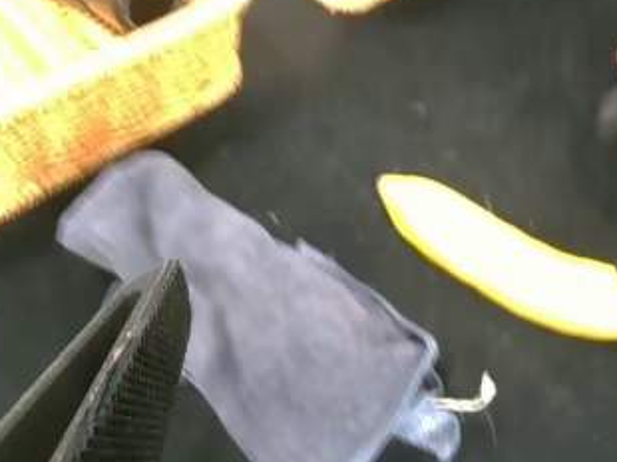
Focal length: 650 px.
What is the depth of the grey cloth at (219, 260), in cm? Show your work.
Actual size ≈ 16.5 cm
Endpoints: (129, 157), (382, 446)
Apparent size = √((382 - 129)² + (446 - 157)²) = 384 px
Distance = focal length × actual size / apparent size = 650 × 16.5 / 384 = 27.9 cm
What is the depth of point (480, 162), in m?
0.388
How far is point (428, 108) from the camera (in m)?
0.397
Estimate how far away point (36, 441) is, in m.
0.079
